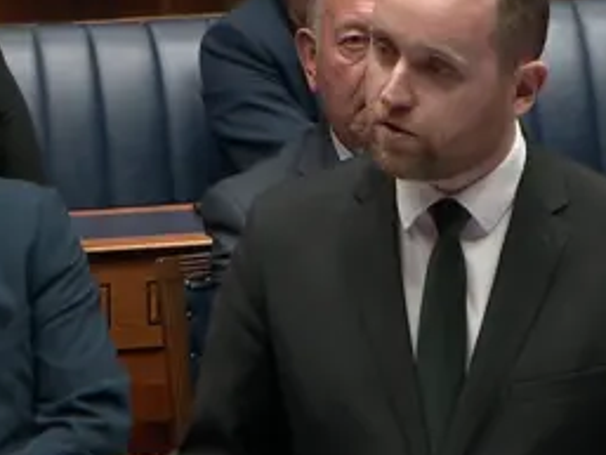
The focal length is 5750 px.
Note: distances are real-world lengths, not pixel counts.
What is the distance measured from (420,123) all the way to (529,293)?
0.72 feet

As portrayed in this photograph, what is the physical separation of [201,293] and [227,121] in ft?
8.23

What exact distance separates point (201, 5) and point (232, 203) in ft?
12.3

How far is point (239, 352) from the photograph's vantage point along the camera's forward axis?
190 inches

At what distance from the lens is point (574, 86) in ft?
34.7

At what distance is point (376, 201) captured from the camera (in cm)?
486

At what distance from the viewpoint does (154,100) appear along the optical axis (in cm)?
1039

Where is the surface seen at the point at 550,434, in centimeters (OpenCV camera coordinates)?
(20, 17, 471)

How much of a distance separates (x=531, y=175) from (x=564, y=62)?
5752 mm

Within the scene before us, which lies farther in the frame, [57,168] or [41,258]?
[57,168]

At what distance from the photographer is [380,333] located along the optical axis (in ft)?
15.6

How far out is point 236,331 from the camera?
485cm

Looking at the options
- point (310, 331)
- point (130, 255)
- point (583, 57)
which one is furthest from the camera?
point (583, 57)

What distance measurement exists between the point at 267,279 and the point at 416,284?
13 cm

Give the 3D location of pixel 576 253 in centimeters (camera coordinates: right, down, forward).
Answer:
(23, 2, 478)

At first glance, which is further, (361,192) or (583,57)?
(583,57)

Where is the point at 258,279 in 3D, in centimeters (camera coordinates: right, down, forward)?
(-4, 4, 486)

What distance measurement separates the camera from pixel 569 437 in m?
4.72

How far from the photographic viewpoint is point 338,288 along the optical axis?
479cm

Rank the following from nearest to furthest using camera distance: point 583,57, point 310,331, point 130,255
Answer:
1. point 310,331
2. point 130,255
3. point 583,57

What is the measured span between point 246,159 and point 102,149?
1.99 feet

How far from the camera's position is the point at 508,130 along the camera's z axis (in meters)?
4.78

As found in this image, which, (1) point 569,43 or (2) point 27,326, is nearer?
(2) point 27,326
